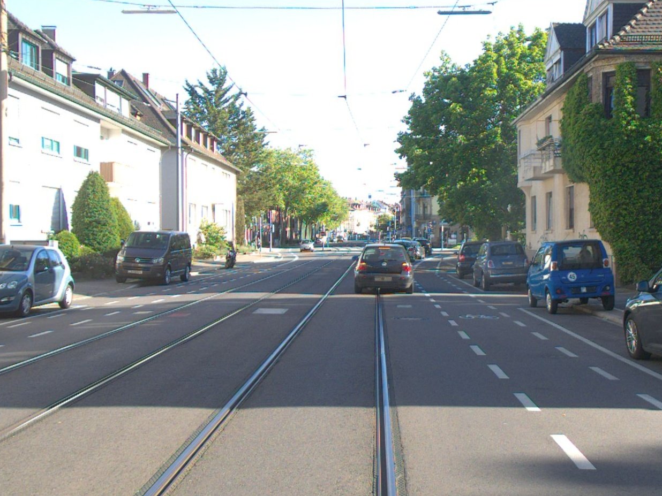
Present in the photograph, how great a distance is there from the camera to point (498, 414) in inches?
298

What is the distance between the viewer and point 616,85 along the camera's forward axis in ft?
83.8

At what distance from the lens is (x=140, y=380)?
9.74 m

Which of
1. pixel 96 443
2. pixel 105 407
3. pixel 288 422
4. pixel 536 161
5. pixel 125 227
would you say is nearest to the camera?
pixel 96 443

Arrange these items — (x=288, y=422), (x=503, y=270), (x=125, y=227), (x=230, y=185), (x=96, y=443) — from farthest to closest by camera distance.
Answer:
(x=230, y=185) → (x=125, y=227) → (x=503, y=270) → (x=288, y=422) → (x=96, y=443)

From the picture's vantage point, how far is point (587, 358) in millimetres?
11381

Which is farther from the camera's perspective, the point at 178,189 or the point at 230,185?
the point at 230,185

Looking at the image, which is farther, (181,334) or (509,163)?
(509,163)

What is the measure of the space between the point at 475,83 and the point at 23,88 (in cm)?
2186

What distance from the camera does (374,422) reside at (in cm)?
730

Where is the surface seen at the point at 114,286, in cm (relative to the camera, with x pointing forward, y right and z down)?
(3207, -780, 132)

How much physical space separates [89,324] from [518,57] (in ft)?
110

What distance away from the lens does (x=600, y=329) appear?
1497 cm

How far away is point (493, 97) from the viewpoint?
43269 mm

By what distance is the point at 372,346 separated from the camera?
42.0 feet

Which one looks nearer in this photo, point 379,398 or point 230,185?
point 379,398

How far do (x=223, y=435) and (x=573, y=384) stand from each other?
414cm

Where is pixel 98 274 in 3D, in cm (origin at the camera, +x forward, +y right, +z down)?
(3527, -923, 100)

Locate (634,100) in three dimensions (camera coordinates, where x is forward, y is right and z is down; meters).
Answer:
(25.23, 9.07, -4.21)

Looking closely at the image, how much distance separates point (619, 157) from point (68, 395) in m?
20.3

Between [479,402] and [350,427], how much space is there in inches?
60.7

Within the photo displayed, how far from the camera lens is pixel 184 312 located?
1862 centimetres

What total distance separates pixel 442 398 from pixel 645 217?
63.4ft
